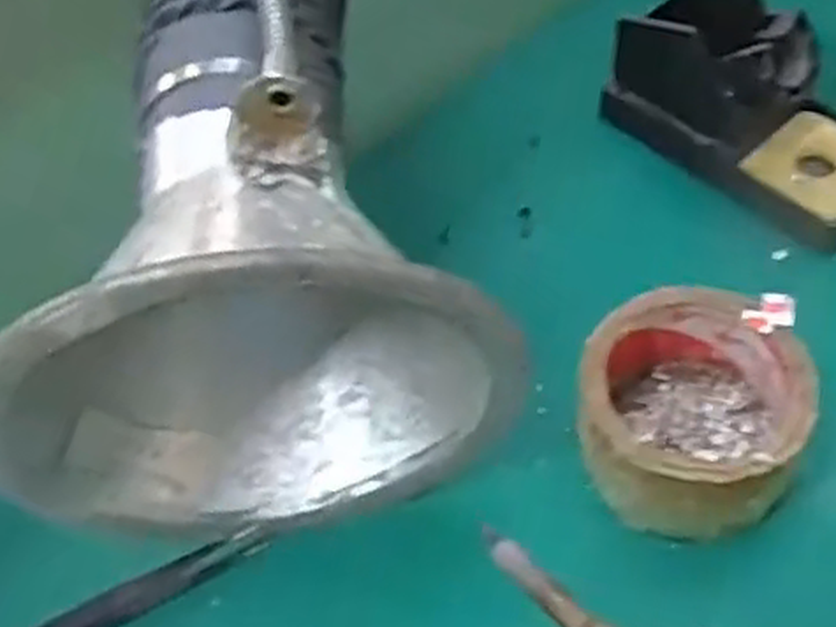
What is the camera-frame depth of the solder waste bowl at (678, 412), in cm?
40.9
